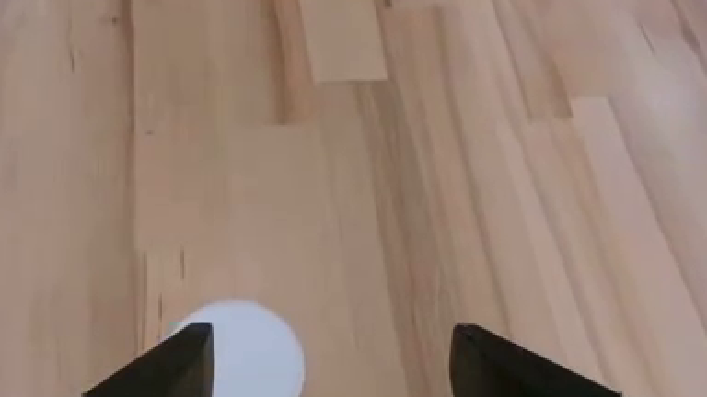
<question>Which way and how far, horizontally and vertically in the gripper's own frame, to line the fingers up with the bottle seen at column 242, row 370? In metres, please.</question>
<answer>Shift 0.023 m left and 0.044 m down.</answer>
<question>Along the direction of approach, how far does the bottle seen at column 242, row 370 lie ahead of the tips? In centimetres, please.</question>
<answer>Estimated 6.3 cm.</answer>
